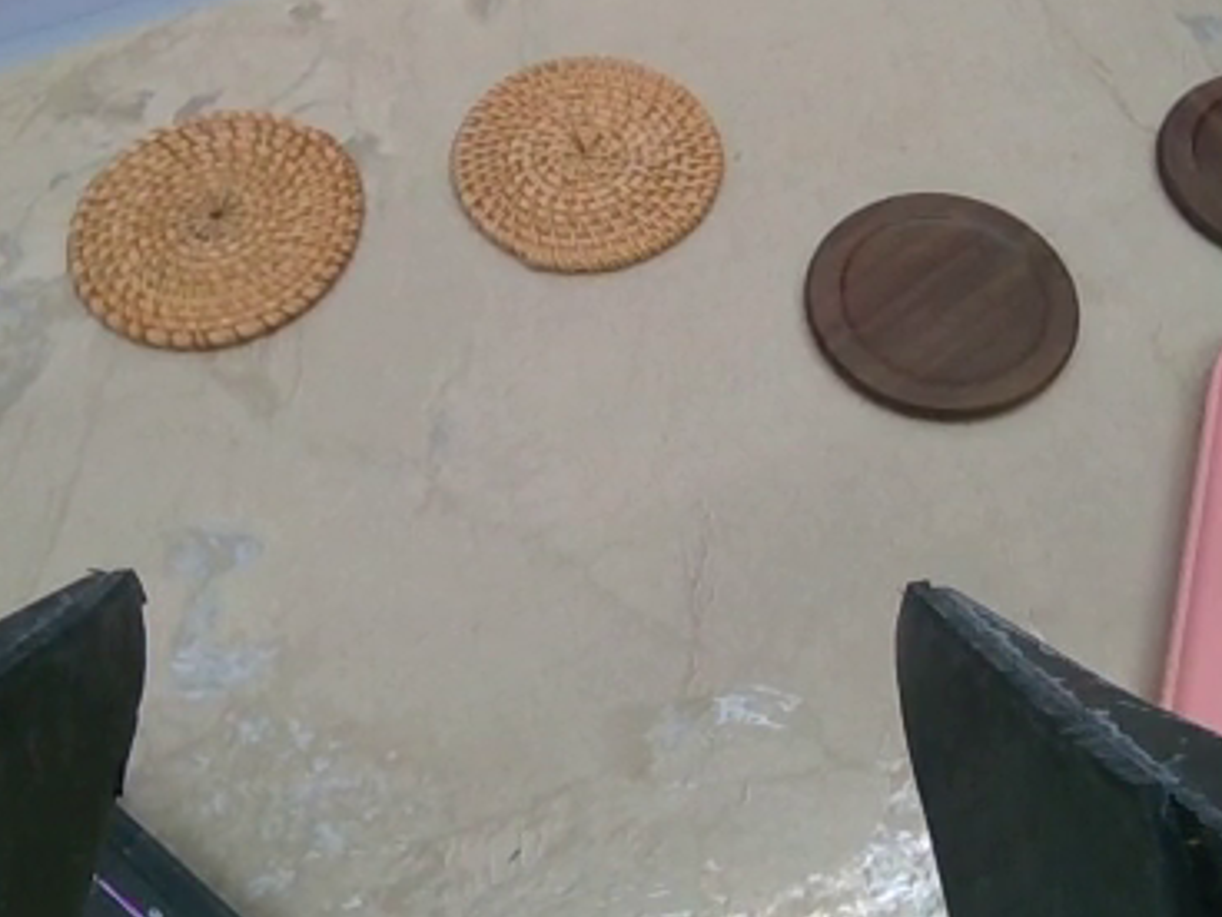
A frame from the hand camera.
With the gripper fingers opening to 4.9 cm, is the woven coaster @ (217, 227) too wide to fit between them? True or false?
true

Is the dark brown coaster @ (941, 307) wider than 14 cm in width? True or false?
false

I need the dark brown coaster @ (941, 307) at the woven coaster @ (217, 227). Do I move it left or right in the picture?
left

